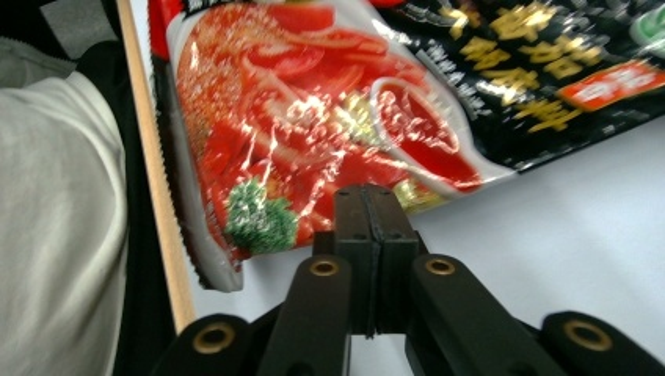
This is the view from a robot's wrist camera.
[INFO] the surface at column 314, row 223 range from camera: 12.2cm
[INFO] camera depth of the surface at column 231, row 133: 14.7cm
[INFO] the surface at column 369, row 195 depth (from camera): 9.8cm
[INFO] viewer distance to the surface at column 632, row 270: 13.1cm
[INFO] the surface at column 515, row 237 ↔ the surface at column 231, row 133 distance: 12.8cm
